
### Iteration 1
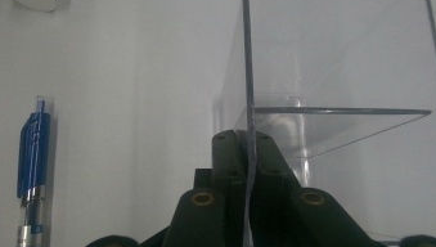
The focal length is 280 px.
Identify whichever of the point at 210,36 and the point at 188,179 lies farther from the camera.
point at 210,36

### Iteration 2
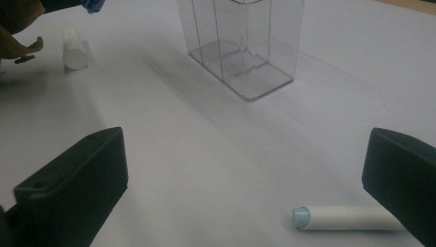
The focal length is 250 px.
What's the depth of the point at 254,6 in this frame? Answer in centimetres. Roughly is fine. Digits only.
17
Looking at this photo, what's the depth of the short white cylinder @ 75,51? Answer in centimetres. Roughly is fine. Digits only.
29
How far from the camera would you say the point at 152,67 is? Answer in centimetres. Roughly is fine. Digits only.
29
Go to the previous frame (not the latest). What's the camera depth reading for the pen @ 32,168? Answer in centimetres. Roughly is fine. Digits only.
15
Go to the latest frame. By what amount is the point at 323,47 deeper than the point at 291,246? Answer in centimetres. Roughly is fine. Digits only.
15

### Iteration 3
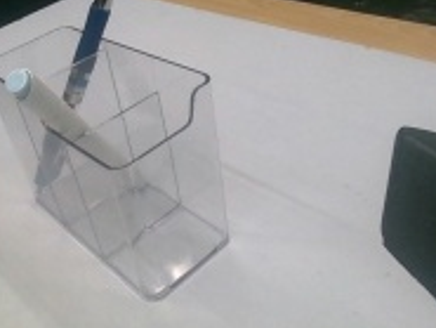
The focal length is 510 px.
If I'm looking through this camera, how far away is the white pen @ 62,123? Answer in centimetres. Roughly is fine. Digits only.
23
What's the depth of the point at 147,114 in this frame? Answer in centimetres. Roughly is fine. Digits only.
26
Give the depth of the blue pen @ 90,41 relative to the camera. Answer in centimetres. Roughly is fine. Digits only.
27
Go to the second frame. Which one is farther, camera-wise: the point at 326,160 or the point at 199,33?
point at 199,33
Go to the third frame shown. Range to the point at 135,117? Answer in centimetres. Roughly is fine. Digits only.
26

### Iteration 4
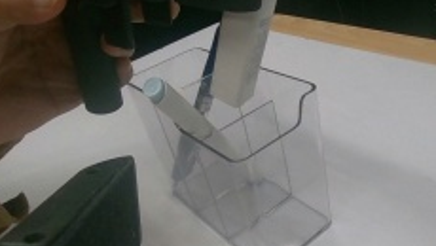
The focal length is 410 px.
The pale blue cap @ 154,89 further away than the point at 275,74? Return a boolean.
false
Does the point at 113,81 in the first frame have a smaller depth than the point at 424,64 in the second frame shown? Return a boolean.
true
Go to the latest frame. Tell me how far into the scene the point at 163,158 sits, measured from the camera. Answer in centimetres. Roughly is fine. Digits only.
30
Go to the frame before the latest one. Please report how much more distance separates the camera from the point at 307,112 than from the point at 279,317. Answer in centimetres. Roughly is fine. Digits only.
13
